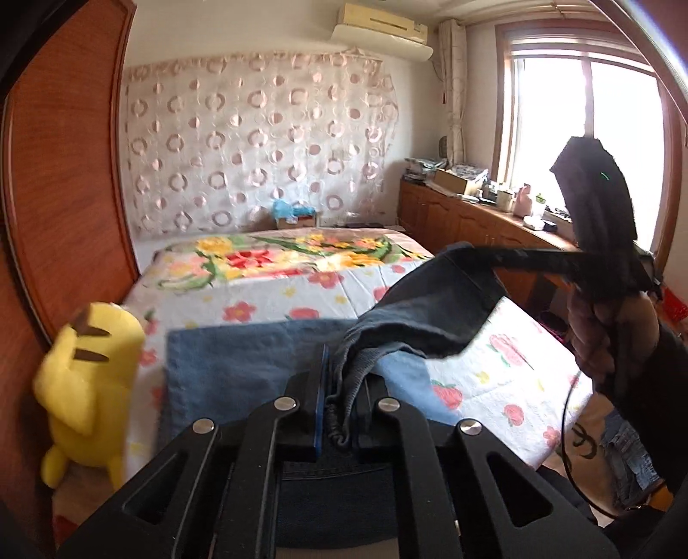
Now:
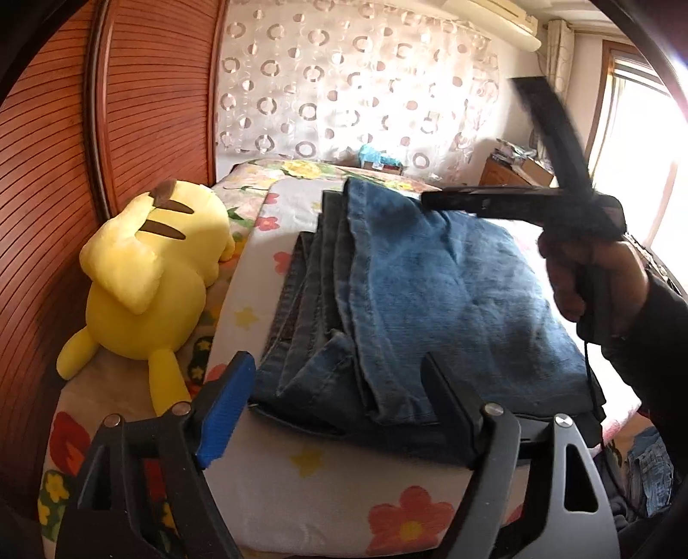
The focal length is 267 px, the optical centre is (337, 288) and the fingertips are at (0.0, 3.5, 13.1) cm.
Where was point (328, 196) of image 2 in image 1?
[169, 340]
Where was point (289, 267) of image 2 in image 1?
[161, 401]
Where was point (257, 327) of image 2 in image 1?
[145, 454]
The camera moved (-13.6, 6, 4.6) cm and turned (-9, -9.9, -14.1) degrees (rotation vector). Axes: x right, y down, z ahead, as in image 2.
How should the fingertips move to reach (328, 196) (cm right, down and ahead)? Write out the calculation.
In image 1: (169, 340)
Lens distortion: too large to triangulate
Depth by eye ~ 23.2 cm
Right of the camera ~ -0.8 cm
Down from the camera ~ -8.3 cm
Offset = (right, down, depth) - fingertips = (-0.8, -8.3, 23.2) - (0.0, 3.5, 13.1) = (-0.8, -11.8, 10.1) cm
If I closed now, would that point be between the fingertips? no
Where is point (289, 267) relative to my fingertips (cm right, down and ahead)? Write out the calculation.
In image 1: (161, 401)
Lens distortion: too large to triangulate
Depth by eye ~ 23.6 cm
Right of the camera = (x - centre x) * depth / focal length = (289 - 337) * 23.6 / 267 = -4.2 cm
Down from the camera = (y - centre y) * depth / focal length = (267 - 288) * 23.6 / 267 = -1.9 cm
Offset = (right, down, depth) - fingertips = (-4.2, -1.9, 23.6) - (0.0, 3.5, 13.1) = (-4.2, -5.4, 10.5) cm
If I closed now, would that point be between the fingertips? no
